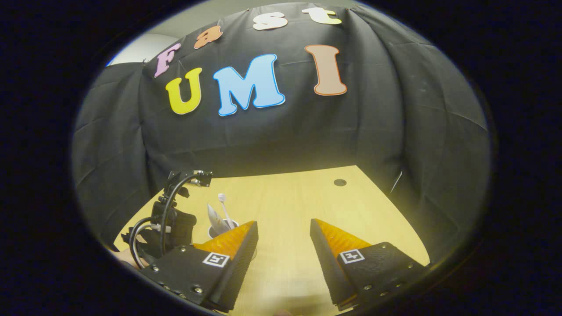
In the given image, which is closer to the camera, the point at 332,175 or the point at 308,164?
the point at 332,175

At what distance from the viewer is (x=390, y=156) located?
0.544 meters

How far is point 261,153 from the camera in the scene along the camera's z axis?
2.333ft

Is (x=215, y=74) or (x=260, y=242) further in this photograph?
(x=215, y=74)

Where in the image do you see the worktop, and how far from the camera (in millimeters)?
(290, 197), 504 millimeters

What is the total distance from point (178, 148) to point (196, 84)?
49.2cm

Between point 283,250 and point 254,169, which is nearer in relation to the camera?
point 283,250

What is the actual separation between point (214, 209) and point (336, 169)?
581mm

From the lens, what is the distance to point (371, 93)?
0.462 meters

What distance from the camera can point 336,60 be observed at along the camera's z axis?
1.431 feet

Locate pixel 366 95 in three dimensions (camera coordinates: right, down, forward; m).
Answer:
(0.376, -0.332, 0.478)

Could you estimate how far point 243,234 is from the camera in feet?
0.365

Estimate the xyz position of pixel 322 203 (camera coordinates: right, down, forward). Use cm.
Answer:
(13.7, 16.1, 44.3)

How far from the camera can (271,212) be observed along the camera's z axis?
1.430 feet

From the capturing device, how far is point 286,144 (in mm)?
666

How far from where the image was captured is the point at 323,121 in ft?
1.932

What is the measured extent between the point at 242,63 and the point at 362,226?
2.982ft

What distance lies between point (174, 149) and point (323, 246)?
3.396 ft
